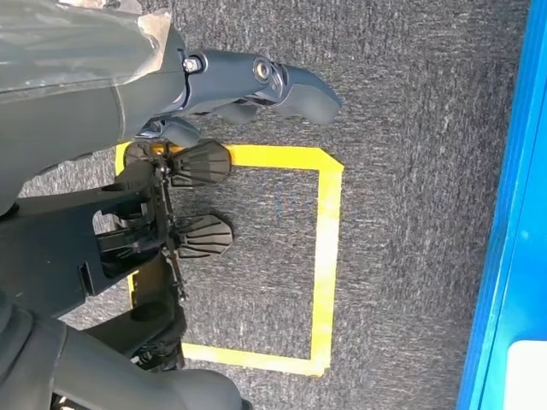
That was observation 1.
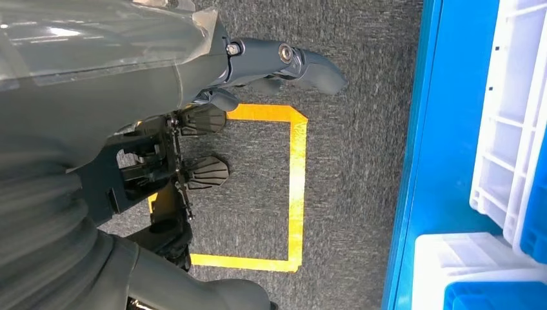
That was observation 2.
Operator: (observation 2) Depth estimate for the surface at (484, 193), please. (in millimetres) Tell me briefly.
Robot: 438 mm, roughly.
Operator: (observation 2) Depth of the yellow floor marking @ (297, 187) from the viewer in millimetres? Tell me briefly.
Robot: The yellow floor marking @ (297, 187) sits about 781 mm away.
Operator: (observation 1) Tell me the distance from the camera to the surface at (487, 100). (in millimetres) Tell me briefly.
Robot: 636 mm, roughly.
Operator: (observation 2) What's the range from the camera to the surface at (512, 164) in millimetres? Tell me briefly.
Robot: It's about 381 mm away.
